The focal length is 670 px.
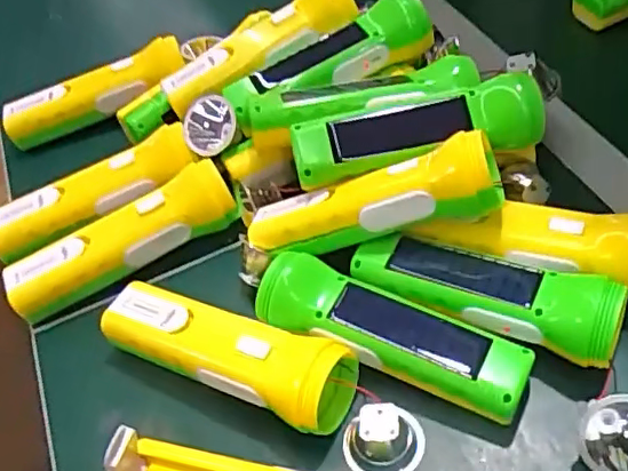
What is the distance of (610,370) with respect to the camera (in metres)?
0.366

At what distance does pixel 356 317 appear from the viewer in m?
0.398

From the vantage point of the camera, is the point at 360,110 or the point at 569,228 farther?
the point at 360,110

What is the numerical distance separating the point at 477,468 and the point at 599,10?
17.11 inches

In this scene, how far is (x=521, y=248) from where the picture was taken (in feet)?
1.327

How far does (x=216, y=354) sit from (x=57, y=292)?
0.147 m

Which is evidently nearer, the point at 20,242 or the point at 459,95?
the point at 459,95

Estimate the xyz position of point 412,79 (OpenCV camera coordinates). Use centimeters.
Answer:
(7.0, -11.1, 47.1)

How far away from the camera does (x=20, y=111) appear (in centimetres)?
60.7

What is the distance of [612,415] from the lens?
35.4 centimetres

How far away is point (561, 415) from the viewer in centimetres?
37.2

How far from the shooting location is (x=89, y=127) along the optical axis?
0.607 meters

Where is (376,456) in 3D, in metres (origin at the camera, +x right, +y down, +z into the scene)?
(0.034, 0.119, 0.359)

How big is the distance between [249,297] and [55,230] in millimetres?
159

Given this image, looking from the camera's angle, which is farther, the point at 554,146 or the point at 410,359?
the point at 554,146

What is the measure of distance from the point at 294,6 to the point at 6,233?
0.915 ft

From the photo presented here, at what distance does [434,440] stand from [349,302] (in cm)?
9.3

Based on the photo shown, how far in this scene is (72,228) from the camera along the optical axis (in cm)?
49.6

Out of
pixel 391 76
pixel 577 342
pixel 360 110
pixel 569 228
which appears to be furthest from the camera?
pixel 391 76

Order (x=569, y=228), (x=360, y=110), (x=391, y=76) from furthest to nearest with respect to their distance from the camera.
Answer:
(x=391, y=76)
(x=360, y=110)
(x=569, y=228)

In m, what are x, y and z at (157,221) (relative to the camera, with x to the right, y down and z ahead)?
(-0.111, -0.010, 0.478)

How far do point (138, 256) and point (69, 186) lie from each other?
9.6 centimetres

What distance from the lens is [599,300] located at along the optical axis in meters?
0.362
